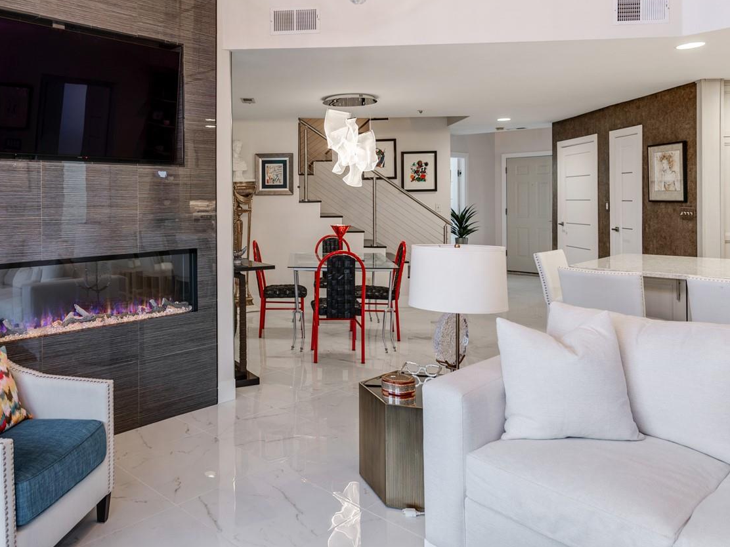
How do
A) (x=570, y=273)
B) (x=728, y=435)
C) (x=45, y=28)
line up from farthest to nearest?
(x=570, y=273) → (x=45, y=28) → (x=728, y=435)

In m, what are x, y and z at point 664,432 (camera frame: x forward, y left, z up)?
(2.49, -1.01, -0.54)

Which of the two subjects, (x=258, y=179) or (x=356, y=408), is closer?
(x=356, y=408)

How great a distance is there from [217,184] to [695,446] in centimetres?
279

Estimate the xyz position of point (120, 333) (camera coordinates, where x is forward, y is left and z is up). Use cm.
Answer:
(350, 139, -34)

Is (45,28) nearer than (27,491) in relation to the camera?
No

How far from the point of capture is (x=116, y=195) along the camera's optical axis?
3401 millimetres

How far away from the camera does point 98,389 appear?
254 centimetres

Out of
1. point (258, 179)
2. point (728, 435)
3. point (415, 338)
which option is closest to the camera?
point (728, 435)

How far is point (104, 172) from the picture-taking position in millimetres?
3332

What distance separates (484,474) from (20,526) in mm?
1498

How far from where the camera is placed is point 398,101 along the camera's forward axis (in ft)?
22.9

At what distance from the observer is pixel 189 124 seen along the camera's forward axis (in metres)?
3.75

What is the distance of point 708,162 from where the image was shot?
6435mm

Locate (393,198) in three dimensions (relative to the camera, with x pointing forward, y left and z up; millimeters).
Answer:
(8912, -339, 1046)

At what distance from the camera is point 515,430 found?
2427 millimetres

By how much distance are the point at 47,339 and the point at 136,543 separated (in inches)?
49.2

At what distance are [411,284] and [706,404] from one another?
1.03 m

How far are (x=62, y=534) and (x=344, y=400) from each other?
7.63 ft

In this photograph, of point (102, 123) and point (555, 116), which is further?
point (555, 116)

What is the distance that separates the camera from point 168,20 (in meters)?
3.58

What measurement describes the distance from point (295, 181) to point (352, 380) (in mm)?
3777

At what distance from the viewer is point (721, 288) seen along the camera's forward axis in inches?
139
